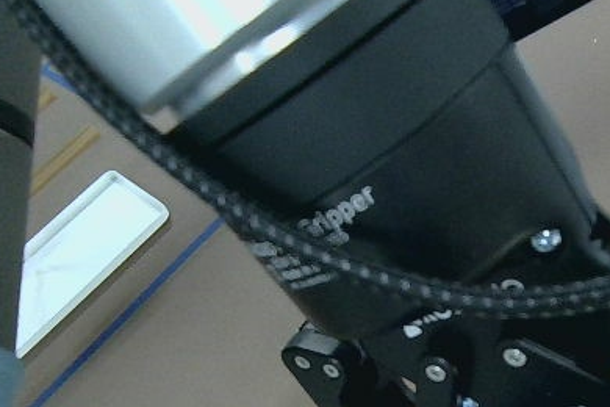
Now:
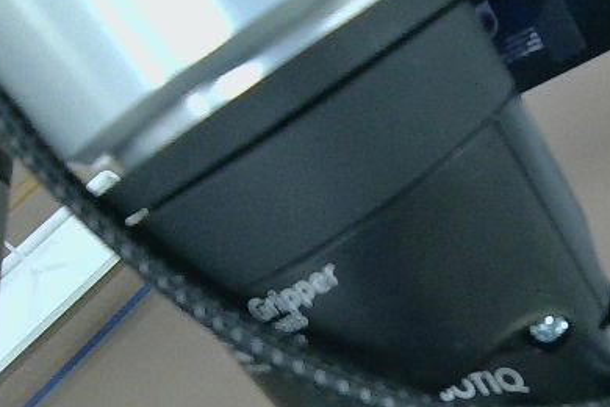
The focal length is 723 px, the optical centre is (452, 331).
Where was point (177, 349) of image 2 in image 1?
[182, 350]
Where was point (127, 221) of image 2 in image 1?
moved
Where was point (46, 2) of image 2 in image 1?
moved
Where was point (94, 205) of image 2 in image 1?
moved
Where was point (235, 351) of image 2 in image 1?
moved
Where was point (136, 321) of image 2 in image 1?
[142, 322]
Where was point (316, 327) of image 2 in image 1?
moved
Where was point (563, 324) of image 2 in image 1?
moved
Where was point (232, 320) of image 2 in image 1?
moved
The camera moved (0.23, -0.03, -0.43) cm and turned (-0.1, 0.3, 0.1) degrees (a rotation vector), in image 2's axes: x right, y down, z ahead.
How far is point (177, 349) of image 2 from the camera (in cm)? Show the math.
In image 1: (182, 350)
Lens distortion: small
Corrected for the turn = (182, 350) rotated by (0.1, -0.3, -0.1) degrees = (178, 349)
Shift in x = 178 - 177 = 1 px, too small to triangulate
Depth ≈ 61.9 cm
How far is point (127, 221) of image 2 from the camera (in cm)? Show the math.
In image 1: it moved, so can't triangulate
Depth ≈ 11.3 cm
